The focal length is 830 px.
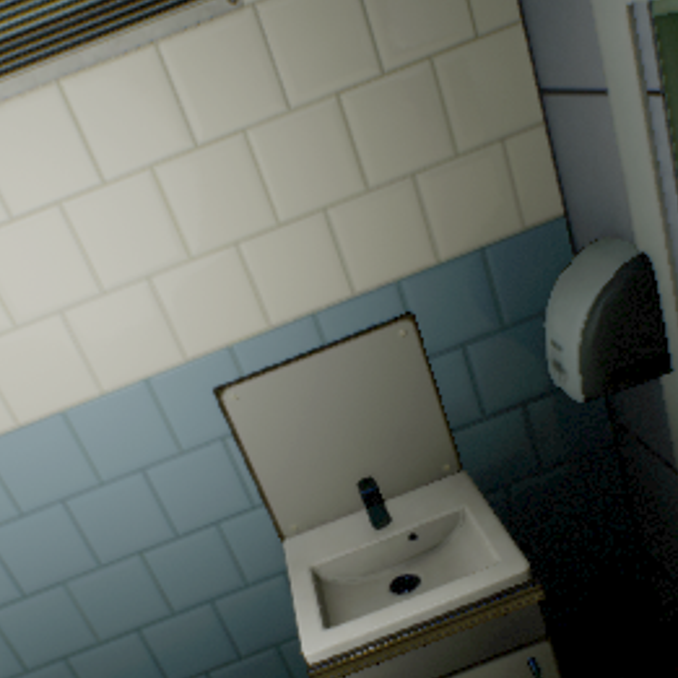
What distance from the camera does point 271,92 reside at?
2187mm

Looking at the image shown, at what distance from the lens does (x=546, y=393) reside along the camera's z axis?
2.52m

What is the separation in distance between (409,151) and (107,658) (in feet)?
5.85

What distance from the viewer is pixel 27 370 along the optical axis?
2273mm

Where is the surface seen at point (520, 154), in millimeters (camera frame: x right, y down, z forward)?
(488, -472, 2318)

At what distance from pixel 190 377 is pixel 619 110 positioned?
4.17ft

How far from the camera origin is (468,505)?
7.57 ft

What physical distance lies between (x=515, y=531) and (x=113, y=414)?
51.7 inches

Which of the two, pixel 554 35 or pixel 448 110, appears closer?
pixel 554 35

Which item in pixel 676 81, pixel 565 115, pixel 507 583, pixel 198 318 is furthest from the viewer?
pixel 198 318

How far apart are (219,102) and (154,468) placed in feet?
3.31

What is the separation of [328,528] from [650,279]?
1.15m

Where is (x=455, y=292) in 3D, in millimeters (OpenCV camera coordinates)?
(333, -115, 2393)

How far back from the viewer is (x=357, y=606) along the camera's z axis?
2196 millimetres

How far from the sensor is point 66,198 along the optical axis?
2179 mm

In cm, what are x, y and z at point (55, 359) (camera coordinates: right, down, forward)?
(-76, 7, 228)

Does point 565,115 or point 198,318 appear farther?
point 198,318

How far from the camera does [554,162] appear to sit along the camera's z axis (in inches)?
91.4

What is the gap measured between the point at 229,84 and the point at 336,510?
1.22 meters

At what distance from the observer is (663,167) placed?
174cm

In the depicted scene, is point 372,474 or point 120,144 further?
point 372,474

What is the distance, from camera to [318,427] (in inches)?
95.4

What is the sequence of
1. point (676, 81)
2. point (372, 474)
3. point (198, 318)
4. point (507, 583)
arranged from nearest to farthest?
point (676, 81) → point (507, 583) → point (198, 318) → point (372, 474)
